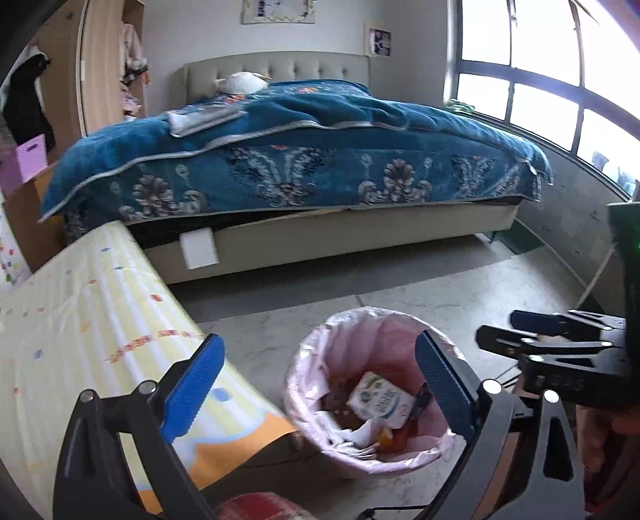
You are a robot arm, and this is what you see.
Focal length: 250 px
farther from camera: the spot at pixel (173, 259) or the spot at pixel (377, 455)?
the spot at pixel (173, 259)
farther from camera: the spot at pixel (296, 396) or the spot at pixel (339, 204)?
the spot at pixel (339, 204)
farther from camera: the spot at pixel (138, 218) or the spot at pixel (471, 179)?
the spot at pixel (471, 179)
From the camera, how far is the spot at pixel (279, 205) (cm)? Round it.
54 centimetres
